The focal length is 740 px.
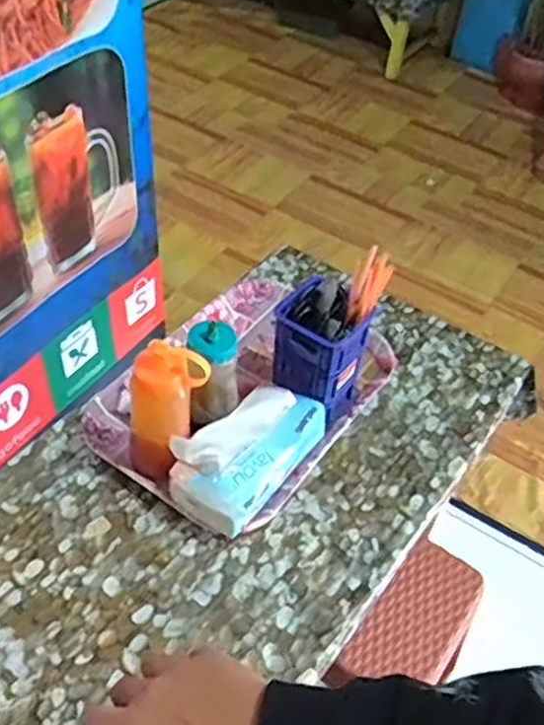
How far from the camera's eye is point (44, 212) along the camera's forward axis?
1.378 metres

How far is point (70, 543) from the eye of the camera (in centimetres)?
84.7

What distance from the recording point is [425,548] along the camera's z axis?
1.220m

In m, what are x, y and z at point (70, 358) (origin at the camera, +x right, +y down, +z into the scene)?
(-0.450, -0.007, 1.645)

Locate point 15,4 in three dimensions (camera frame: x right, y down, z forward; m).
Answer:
(-0.385, -0.536, 1.134)

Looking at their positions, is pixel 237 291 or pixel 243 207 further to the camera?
pixel 243 207

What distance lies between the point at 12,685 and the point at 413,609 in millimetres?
654

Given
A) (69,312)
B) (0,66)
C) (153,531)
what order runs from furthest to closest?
(69,312), (0,66), (153,531)

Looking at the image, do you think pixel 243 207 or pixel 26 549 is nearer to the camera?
pixel 26 549

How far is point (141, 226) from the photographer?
167.2 cm

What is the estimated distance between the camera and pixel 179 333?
1051 millimetres

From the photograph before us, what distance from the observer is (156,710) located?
0.478 meters

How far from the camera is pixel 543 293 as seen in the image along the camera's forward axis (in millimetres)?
2509

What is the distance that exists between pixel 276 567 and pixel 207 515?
0.103 metres

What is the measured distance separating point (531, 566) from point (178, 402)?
50.45 inches

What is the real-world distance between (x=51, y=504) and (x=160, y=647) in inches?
8.71

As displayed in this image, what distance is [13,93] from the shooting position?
1184mm

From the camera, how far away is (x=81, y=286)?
157.5 cm

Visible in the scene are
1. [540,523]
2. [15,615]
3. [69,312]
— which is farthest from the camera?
[540,523]

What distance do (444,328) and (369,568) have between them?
0.437 meters

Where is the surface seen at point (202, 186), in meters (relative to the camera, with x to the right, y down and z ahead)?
(-0.252, -0.638, 2.723)

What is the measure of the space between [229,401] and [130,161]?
781 mm

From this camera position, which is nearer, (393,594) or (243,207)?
(393,594)
